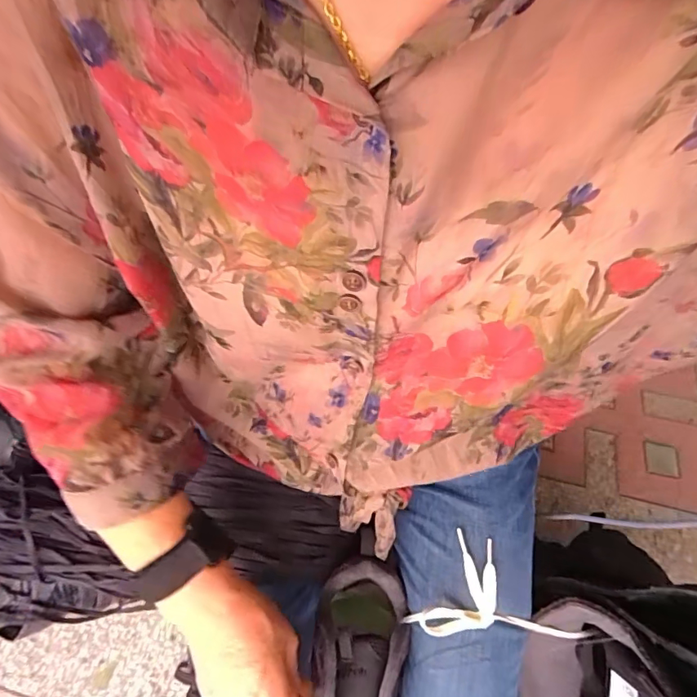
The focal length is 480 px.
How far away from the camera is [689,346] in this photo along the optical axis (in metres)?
0.285

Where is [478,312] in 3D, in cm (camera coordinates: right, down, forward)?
(6.4, -1.8, 23.4)

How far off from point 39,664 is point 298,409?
28.61 inches

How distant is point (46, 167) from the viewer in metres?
0.214

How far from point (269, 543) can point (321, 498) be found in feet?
0.191

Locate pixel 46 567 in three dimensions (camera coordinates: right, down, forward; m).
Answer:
(-0.401, 0.292, 0.634)

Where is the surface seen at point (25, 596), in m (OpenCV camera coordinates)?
(-0.436, 0.335, 0.643)

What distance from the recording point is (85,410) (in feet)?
0.893

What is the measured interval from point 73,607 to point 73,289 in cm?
62.4

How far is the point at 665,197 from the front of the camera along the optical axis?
0.181 meters

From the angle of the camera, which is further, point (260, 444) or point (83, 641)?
point (83, 641)

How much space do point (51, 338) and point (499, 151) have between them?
250 millimetres

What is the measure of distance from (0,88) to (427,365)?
9.24 inches

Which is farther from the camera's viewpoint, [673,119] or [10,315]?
[10,315]

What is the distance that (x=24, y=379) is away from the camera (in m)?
0.267

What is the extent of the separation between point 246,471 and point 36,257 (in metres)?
0.261

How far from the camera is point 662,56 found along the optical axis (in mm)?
154

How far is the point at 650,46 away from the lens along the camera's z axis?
0.154 metres

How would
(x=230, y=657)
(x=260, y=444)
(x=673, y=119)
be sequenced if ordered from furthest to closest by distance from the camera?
(x=260, y=444) > (x=230, y=657) > (x=673, y=119)

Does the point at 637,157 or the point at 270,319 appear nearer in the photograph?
the point at 637,157

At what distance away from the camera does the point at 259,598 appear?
324 mm

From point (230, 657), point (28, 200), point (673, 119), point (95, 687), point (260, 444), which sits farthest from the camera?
point (95, 687)

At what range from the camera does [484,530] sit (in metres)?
0.416
